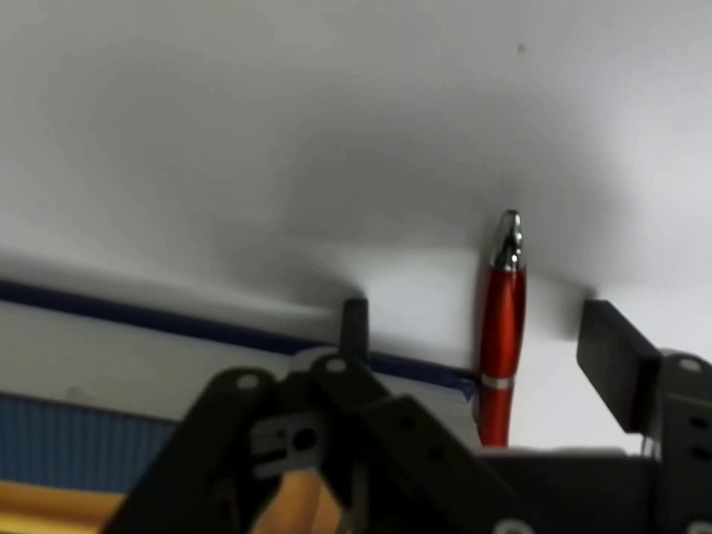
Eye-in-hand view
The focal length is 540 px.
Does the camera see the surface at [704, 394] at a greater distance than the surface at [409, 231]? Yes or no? No
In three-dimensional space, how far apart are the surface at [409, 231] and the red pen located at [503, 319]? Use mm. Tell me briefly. Approximately 37 millimeters.
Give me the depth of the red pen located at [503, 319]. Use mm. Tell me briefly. Somewhere near 155 millimeters.
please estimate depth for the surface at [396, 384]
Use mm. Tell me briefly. About 171 millimeters.
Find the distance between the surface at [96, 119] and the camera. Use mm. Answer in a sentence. It's about 138 millimeters away.
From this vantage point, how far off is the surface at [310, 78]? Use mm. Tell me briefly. About 132 millimeters from the camera.
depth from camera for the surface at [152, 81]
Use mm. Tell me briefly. Around 133 millimeters.
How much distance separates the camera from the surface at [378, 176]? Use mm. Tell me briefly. About 144 millimeters from the camera.
